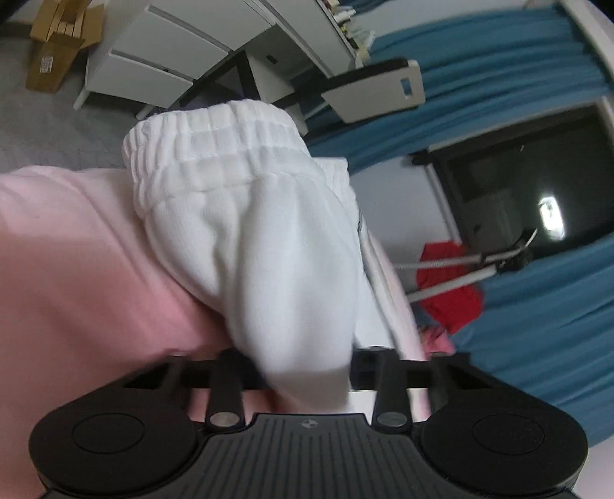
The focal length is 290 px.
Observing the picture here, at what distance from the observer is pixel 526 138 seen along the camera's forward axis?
125.5 cm

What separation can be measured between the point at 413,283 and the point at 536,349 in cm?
98.5

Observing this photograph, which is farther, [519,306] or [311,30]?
[519,306]

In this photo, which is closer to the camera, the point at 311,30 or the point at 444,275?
the point at 311,30

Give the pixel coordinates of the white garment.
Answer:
(261, 246)

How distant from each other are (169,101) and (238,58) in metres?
0.382

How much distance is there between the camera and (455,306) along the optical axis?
1158mm

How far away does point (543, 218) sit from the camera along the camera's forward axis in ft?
4.168

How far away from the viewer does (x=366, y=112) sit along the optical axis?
1033 millimetres

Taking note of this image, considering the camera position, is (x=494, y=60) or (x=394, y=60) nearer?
(x=394, y=60)

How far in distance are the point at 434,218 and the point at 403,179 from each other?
288 millimetres

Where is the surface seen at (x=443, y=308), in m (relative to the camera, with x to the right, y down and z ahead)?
(0.615, 0.188, 1.183)

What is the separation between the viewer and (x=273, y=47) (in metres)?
1.147

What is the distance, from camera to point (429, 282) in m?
1.206

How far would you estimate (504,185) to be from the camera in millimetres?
1378

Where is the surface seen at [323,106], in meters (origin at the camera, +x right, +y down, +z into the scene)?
(0.089, -0.896, 1.433)

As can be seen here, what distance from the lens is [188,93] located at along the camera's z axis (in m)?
1.075

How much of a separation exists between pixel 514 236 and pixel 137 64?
194.2 cm
